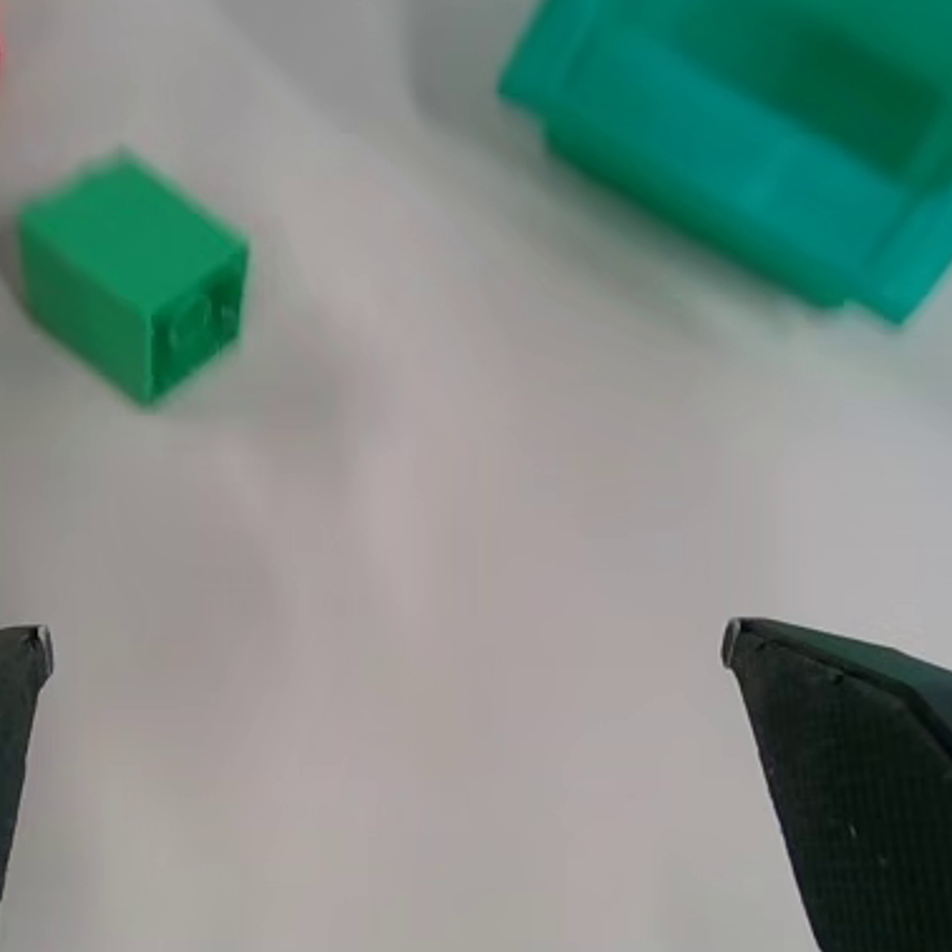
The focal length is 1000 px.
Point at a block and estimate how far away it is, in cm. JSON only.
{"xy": [137, 275], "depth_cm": 20.1}
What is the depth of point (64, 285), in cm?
20.8
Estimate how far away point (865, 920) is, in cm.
7.8
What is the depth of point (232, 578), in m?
0.207
